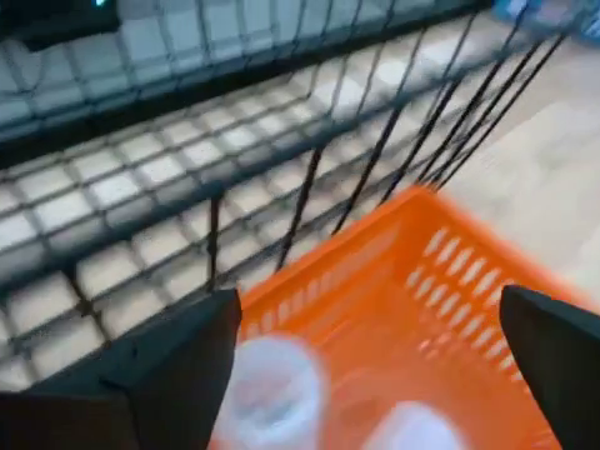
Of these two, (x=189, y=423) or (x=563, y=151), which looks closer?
(x=189, y=423)

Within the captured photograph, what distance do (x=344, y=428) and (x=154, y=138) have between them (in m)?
0.21

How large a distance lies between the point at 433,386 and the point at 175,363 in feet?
0.46

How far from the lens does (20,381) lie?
173 millimetres

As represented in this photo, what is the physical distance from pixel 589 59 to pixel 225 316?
0.52 metres

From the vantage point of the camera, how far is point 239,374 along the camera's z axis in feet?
0.48

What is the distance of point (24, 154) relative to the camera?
0.813 ft

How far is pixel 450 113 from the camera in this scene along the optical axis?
0.32m

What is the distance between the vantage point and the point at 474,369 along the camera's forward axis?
18.0 cm

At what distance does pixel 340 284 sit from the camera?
0.18 m

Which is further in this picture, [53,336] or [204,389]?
[53,336]

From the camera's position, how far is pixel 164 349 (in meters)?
0.07

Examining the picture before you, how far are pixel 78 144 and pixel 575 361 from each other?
0.916 feet

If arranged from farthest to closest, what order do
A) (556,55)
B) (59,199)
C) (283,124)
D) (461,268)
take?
(556,55) → (283,124) → (59,199) → (461,268)

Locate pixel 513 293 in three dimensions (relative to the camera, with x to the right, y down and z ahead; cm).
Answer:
(5.4, 1.7, 9.7)

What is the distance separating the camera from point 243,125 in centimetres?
29.6

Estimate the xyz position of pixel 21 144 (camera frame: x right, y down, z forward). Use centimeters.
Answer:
(-15.9, -4.6, 24.6)

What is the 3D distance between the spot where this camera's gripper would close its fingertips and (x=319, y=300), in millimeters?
73

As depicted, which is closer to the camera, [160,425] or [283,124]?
[160,425]

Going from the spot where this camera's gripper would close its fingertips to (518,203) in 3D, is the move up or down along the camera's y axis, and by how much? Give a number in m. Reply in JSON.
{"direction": "up", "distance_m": 0.035}

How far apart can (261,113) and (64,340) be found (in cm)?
19.5

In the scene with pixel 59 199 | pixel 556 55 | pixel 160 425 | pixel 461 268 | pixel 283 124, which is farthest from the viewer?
pixel 556 55

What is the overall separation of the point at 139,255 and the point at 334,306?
4.14 inches

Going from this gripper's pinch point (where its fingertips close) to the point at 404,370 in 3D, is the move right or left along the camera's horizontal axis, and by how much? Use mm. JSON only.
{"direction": "right", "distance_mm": 28}

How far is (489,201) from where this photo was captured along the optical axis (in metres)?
0.26

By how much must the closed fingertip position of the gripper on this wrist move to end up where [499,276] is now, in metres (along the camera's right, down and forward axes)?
(0.065, 0.002, 0.056)

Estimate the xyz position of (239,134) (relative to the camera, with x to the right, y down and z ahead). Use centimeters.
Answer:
(-4.2, -6.4, 28.9)
